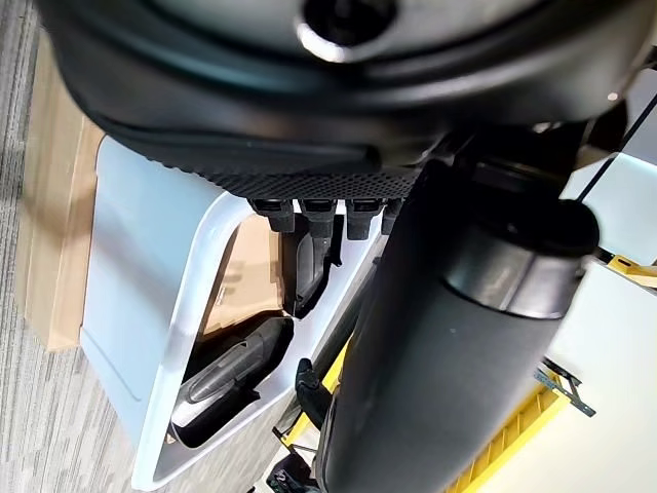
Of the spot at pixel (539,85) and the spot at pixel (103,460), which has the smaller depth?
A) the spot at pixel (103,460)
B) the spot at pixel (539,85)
B
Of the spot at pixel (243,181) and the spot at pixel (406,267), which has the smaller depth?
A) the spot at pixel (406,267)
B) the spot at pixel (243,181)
A
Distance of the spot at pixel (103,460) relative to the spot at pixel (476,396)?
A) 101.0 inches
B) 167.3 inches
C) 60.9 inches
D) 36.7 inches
C
